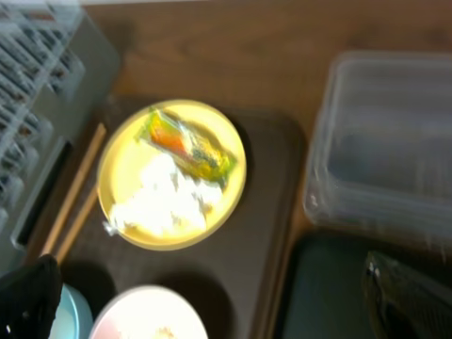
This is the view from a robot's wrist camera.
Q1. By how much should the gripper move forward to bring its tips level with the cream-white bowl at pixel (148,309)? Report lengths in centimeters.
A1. Looks like 14.3 centimeters.

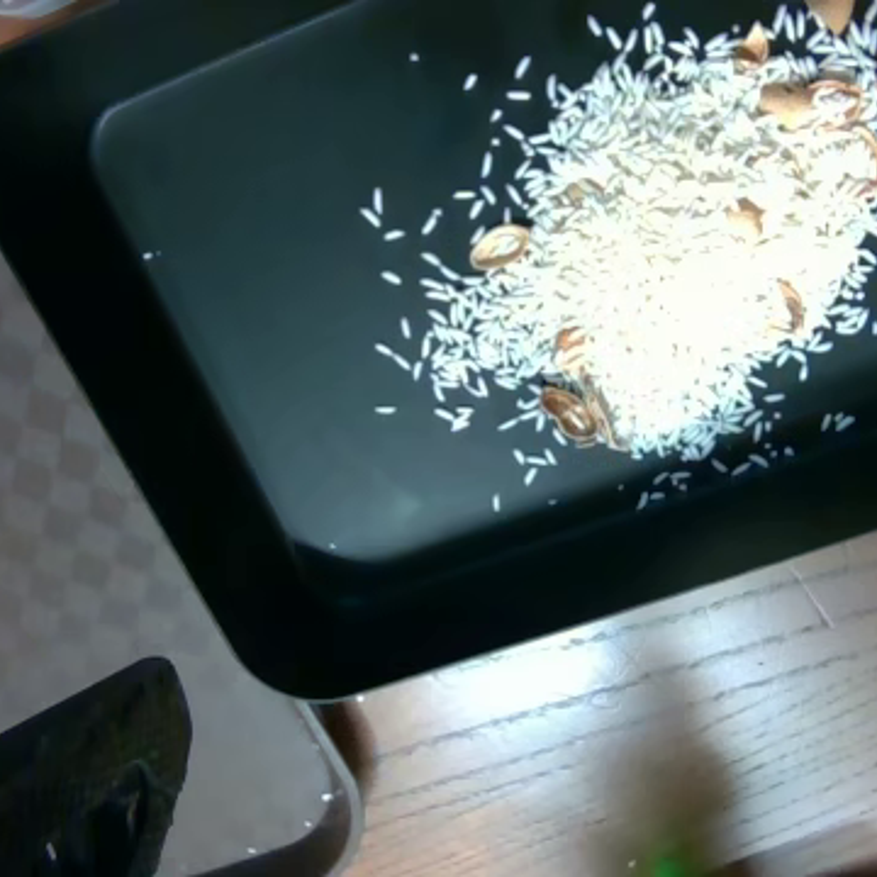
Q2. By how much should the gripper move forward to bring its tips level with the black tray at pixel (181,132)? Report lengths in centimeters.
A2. Looks like 16.3 centimeters.

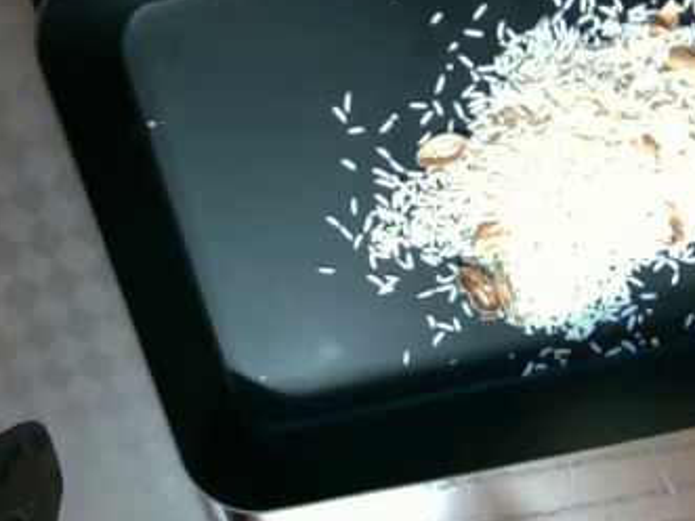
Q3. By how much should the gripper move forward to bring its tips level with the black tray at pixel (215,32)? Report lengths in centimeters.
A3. Looks like 17.1 centimeters.

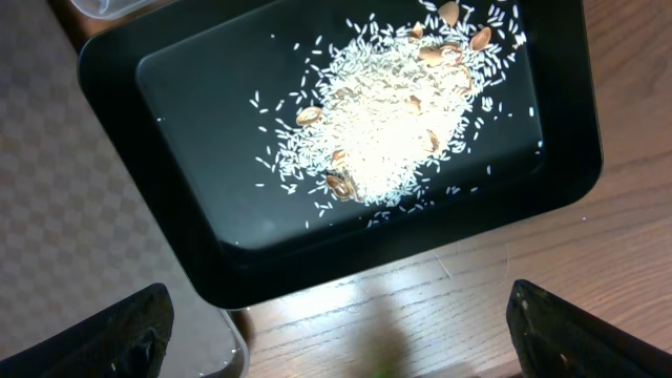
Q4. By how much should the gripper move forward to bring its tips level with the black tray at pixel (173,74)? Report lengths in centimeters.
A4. Looks like 16.4 centimeters.

